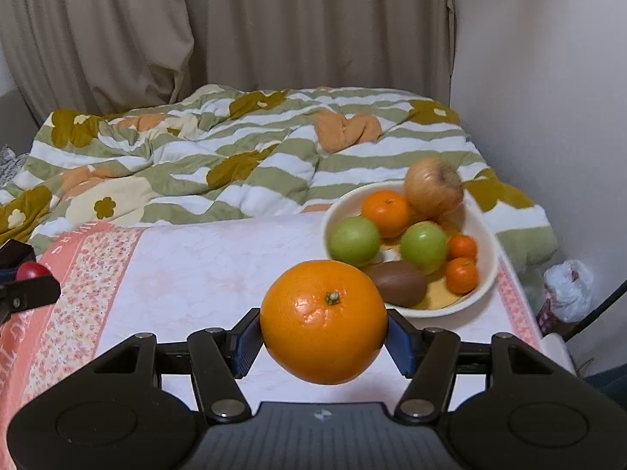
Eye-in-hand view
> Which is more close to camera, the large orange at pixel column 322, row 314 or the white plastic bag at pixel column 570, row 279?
large orange
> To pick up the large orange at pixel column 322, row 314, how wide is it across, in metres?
0.050
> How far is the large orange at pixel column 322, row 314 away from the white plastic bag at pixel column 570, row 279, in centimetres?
79.2
